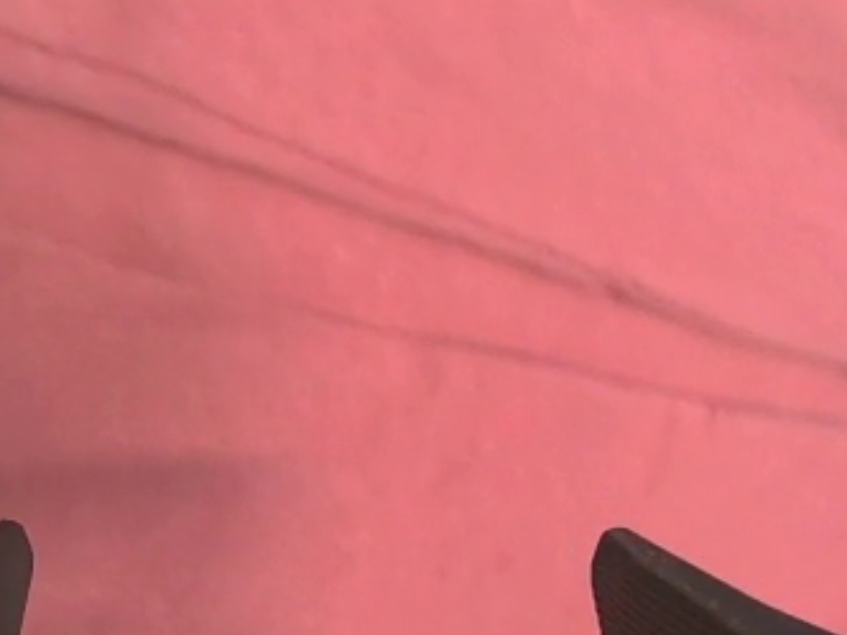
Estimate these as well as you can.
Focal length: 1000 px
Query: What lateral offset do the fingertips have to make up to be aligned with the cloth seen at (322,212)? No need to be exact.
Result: right by 3 mm
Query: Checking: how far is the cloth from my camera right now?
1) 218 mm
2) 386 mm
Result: 1)
